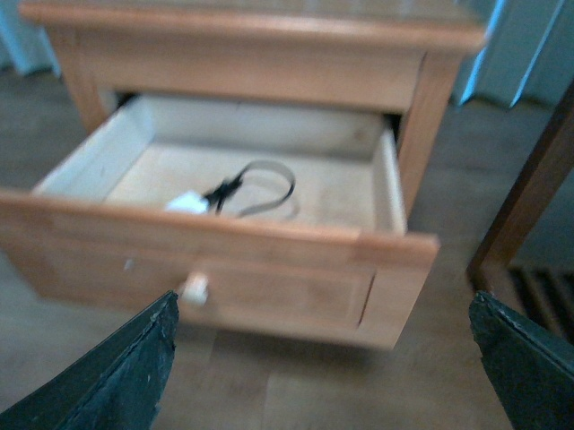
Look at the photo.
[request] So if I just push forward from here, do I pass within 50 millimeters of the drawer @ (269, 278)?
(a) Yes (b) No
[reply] (b) No
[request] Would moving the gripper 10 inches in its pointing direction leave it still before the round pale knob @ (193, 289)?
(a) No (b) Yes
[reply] (a) No
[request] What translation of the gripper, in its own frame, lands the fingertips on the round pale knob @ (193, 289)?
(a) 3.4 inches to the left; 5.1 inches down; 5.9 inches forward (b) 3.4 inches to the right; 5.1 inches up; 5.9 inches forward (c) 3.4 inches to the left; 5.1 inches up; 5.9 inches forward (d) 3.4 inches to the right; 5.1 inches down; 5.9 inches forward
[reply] (a) 3.4 inches to the left; 5.1 inches down; 5.9 inches forward
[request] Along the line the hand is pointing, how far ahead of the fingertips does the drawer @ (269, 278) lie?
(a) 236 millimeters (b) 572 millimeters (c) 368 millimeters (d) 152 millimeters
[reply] (d) 152 millimeters
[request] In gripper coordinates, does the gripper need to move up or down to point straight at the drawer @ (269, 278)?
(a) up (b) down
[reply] (b) down
